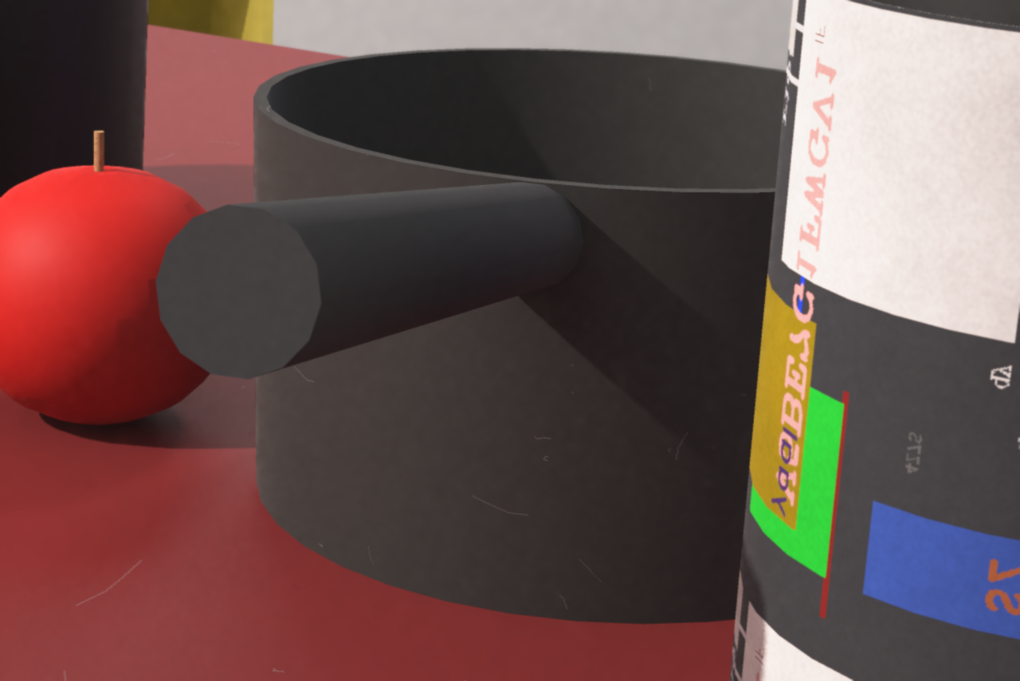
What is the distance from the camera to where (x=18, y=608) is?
446mm

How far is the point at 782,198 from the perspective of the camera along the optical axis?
28.6cm

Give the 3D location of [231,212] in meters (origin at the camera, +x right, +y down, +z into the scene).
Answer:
(-0.035, -0.016, 0.266)

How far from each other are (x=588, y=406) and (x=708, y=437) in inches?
1.04

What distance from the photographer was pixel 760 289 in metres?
0.437

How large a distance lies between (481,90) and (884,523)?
328 millimetres

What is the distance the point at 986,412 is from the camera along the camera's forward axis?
0.258m

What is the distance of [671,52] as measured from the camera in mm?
3549

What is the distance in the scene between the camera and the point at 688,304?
0.434 metres

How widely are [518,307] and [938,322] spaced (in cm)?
18.3

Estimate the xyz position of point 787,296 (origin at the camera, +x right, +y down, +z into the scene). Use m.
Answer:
(0.037, -0.006, 0.284)

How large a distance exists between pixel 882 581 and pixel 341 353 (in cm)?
20.9

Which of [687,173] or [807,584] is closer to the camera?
[807,584]

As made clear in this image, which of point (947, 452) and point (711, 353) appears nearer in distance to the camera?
point (947, 452)

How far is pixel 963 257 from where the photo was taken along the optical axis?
0.256 meters

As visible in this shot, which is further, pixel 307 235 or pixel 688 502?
pixel 688 502

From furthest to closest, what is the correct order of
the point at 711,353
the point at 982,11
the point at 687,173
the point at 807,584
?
1. the point at 687,173
2. the point at 711,353
3. the point at 807,584
4. the point at 982,11

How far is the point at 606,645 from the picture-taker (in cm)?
44.4

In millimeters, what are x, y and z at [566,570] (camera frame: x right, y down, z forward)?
(12, 49, 452)

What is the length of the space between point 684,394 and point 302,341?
0.607ft

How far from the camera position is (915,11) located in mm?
254

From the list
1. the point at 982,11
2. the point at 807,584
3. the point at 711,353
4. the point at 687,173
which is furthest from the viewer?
the point at 687,173

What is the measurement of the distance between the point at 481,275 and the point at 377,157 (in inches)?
3.93
